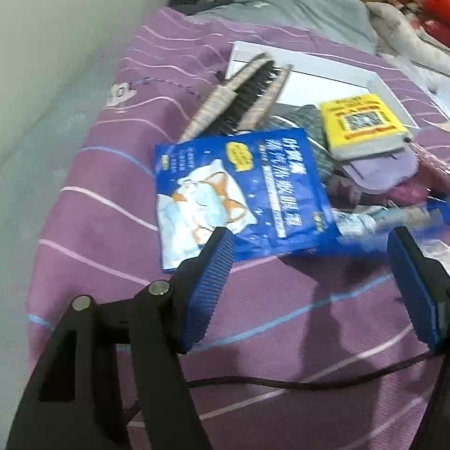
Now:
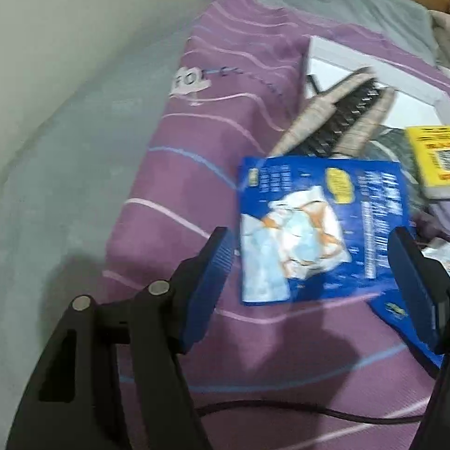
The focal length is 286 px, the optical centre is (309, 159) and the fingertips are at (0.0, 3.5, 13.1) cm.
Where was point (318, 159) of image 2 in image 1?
[220, 138]
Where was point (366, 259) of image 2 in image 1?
[274, 219]
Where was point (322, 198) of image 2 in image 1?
[223, 169]
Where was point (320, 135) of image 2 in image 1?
[226, 119]
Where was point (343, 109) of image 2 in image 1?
[246, 94]
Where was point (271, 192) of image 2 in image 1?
[179, 171]
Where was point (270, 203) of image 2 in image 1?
[178, 180]
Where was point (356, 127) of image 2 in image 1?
[255, 105]
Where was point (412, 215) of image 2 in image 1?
[322, 177]
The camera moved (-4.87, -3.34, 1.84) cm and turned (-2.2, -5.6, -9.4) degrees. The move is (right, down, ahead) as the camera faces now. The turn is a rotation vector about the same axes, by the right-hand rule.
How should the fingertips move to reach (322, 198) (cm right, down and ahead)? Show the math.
In image 1: (223, 169)
Lens distortion: small
Without the rotation = (223, 169) rotated by (2.2, 5.6, 9.4) degrees = (253, 146)
Parallax in x = 253 - 322 = -69 px
Pixels from centre = 253 - 309 = -56 px
Depth = (focal length * move right - pixels from centre * move ahead) / parallax = (286 * (-4.87) - (-56) * 1.84) / (-69) = (-1392.82 - (-103.04)) / (-69) = -1289.78 / (-69) = 18.7 cm
Right of the camera = (x - centre x) * depth / focal length = (322 - 309) * 18.7 / 286 = 0.8 cm
Down from the camera = (y - centre y) * depth / focal length = (198 - 159) * 18.7 / 286 = 2.5 cm
From the fingertips = (right, down, depth) - fingertips = (0.8, 2.5, 18.7) - (0.0, 3.5, 13.1) = (0.8, -1.0, 5.6) cm
Would closing now pinch that exact spot? no
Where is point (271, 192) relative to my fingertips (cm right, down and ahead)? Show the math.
In image 1: (179, 171)
Lens distortion: too large to triangulate
Depth: about 17.8 cm
Right of the camera = (x - centre x) * depth / focal length = (271 - 309) * 17.8 / 286 = -2.4 cm
Down from the camera = (y - centre y) * depth / focal length = (192 - 159) * 17.8 / 286 = 2.1 cm
From the fingertips = (right, down, depth) - fingertips = (-2.4, 2.1, 17.8) - (0.0, 3.5, 13.1) = (-2.4, -1.4, 4.7) cm
Would closing now pinch that exact spot? no
